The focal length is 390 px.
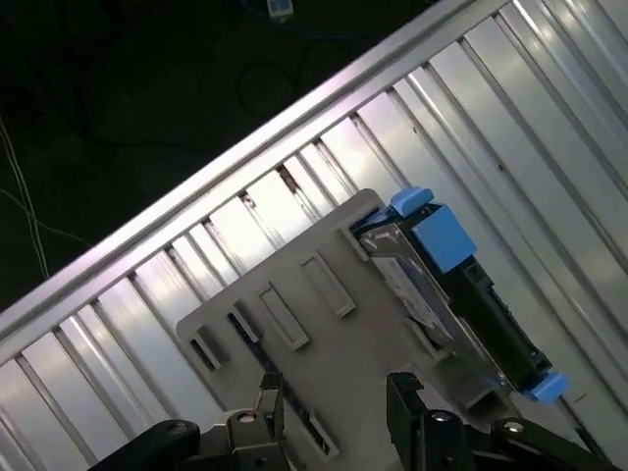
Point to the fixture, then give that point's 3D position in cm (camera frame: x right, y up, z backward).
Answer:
(314, 335), at (0.2, -7.9, -32.3)

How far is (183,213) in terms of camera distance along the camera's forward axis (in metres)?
0.34

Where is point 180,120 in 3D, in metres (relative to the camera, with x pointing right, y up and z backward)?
(-0.391, 0.355, -1.152)

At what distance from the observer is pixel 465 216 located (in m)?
0.34

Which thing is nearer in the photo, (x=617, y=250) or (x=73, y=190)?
(x=617, y=250)

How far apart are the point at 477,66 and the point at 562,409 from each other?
310mm

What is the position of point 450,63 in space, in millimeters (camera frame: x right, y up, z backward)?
(123, 156, -341)

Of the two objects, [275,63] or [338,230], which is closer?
[338,230]

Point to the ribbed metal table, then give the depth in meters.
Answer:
(530, 109), 0.341 meters

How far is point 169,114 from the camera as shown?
1151mm

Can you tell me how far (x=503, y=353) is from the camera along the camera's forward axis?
18.1 cm

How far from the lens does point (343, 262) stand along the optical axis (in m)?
0.33

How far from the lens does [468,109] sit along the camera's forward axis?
34.1cm

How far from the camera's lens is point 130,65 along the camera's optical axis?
114.8 centimetres

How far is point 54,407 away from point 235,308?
0.18 metres

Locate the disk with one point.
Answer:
[412, 280]

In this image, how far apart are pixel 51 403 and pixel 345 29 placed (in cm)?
118.8

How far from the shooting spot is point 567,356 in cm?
33.4

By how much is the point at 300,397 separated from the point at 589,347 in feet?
0.83

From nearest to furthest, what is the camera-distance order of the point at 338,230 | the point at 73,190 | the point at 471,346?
1. the point at 471,346
2. the point at 338,230
3. the point at 73,190
